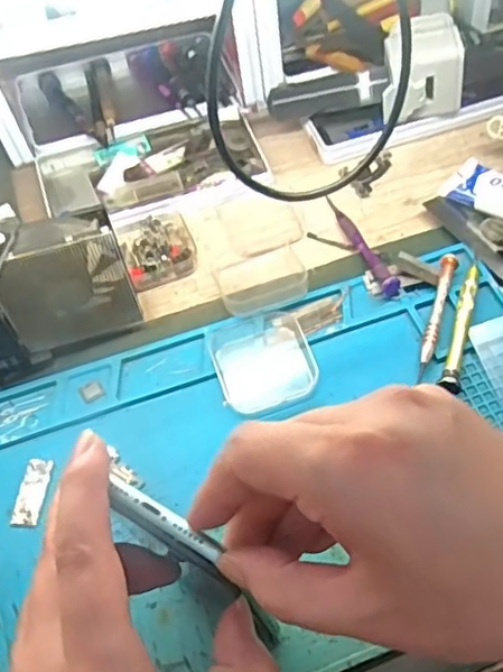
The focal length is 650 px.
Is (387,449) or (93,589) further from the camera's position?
(93,589)

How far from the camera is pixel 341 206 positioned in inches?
21.10

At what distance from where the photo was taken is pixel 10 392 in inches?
18.00

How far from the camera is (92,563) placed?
0.692ft

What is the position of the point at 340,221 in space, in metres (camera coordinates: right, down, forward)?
(0.072, -0.087, 0.525)

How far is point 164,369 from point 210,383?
0.034m

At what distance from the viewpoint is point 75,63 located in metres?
0.656

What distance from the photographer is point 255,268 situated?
50.5 cm

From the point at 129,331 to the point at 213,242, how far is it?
0.099 meters

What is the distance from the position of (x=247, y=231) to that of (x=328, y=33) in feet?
0.757

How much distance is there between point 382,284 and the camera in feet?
1.534

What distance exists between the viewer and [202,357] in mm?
455

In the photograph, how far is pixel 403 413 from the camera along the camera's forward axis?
0.175 metres

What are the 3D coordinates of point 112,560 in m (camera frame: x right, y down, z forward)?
(-0.047, 0.077, 0.218)

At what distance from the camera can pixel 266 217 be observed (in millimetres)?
533

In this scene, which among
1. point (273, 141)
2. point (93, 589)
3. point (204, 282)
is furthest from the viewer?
point (273, 141)

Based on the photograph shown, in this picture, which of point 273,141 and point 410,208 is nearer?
point 410,208

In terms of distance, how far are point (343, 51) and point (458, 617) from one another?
0.565 meters

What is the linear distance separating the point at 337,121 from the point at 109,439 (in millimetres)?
347

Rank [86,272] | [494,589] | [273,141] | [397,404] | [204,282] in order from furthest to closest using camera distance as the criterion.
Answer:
[273,141], [204,282], [86,272], [397,404], [494,589]

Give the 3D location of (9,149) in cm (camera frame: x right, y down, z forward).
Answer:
(-19.0, -14.4, 58.0)

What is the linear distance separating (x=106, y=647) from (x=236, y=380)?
0.827 ft

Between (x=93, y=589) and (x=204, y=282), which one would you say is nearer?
(x=93, y=589)
